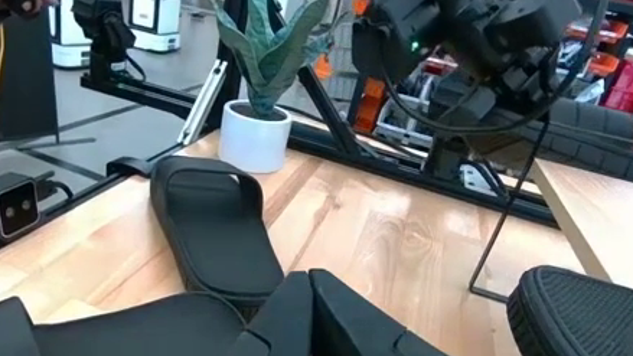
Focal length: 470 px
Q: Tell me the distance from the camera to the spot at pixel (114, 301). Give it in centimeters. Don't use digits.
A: Thirty-five centimetres.
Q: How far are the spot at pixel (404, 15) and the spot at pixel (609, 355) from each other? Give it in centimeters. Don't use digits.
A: Thirty-three centimetres.
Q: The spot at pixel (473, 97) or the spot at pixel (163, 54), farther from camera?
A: The spot at pixel (163, 54).
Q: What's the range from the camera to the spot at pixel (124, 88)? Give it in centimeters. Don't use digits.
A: Eighty centimetres.
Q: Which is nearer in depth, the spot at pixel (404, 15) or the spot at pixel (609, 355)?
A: The spot at pixel (609, 355).
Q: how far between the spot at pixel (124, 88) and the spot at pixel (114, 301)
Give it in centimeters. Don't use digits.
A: Fifty-five centimetres.
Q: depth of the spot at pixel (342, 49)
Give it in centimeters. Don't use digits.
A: Two hundred forty-eight centimetres.
